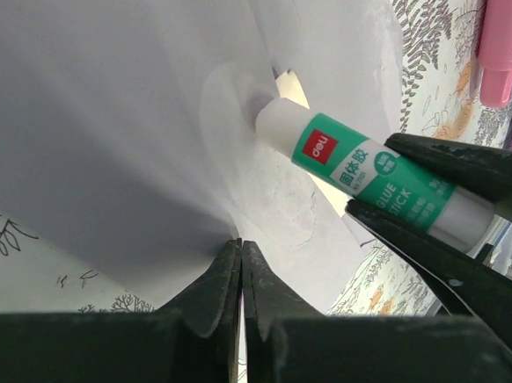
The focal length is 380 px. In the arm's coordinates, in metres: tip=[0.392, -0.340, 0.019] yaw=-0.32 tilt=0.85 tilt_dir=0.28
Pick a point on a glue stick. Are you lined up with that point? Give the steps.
Glue stick: pixel (348, 160)
Spot straight below the gripper: (232, 241)
Error right in the picture ≈ 0.010 m
Error up in the picture ≈ 0.042 m
Picture right, in the arm's axes = (cos(yaw), sin(yaw)) = (cos(-0.32), sin(-0.32)) = (0.949, -0.315)
Picture up, in the arm's axes = (-sin(yaw), cos(yaw)) = (0.315, 0.949)
Move = error right × picture right + error up × picture up = 0.010 × (0.949, -0.315) + 0.042 × (0.315, 0.949) = (0.023, 0.037) m
Goal = tip + move = (0.392, -0.340) + (0.023, 0.037) = (0.415, -0.303) m
Length of the move = √(0.023² + 0.037²) = 0.044 m
Lined up (within 0.02 m)? 0.044 ≥ 0.02, so no
